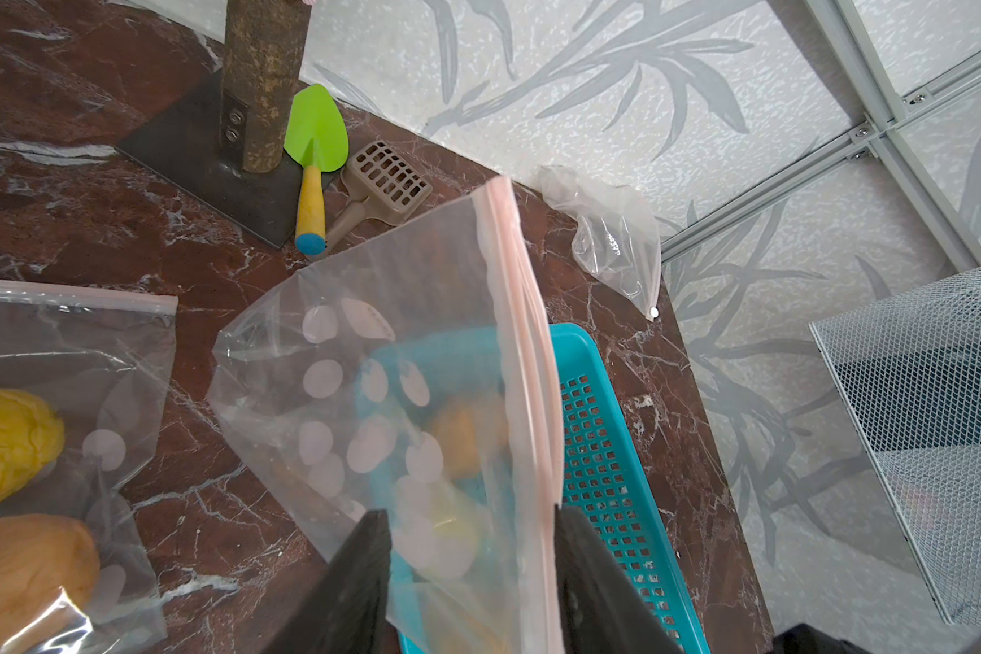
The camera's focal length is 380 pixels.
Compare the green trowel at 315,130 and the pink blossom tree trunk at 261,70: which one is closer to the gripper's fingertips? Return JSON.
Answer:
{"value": "pink blossom tree trunk"}
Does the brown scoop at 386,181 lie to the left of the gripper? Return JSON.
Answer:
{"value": true}
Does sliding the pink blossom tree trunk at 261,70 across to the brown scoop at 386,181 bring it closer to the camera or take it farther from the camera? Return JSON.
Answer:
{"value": "farther"}
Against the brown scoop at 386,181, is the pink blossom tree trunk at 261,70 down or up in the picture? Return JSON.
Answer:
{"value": "up"}
